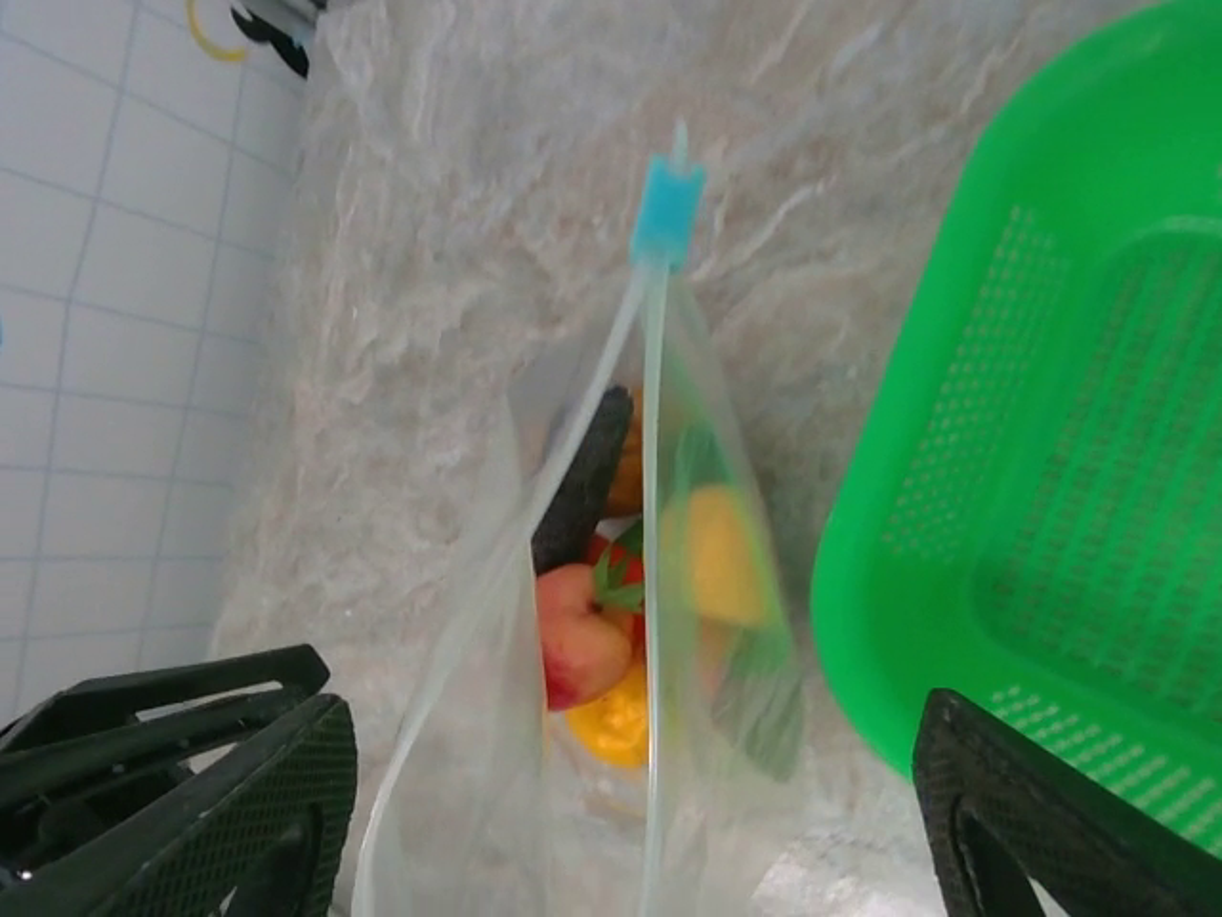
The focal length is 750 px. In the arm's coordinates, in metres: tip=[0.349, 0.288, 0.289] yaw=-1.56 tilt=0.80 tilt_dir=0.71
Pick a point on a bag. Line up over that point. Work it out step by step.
Bag: pixel (503, 816)
Going straight down, the gripper lands at: (983, 608)
Gap right in the picture ≈ -0.274 m
Gap up in the picture ≈ -0.134 m
Picture right, in the arm's axes = (cos(yaw), sin(yaw)) = (cos(-1.56), sin(-1.56)) = (0.011, -1.000)
Picture up, in the arm's axes = (-sin(yaw), cos(yaw)) = (1.000, 0.011)
Move = gap right · picture right + gap up · picture up = -0.274 · (0.011, -1.000) + (-0.134) · (1.000, 0.011) = (-0.137, 0.273) m
New position = tip + move = (0.349, 0.288) + (-0.137, 0.273) = (0.212, 0.561) m
Distance to move = √((-0.137)² + 0.273²) = 0.305 m
Lined up already (within 0.02 m)? 0.305 ≥ 0.02, so no
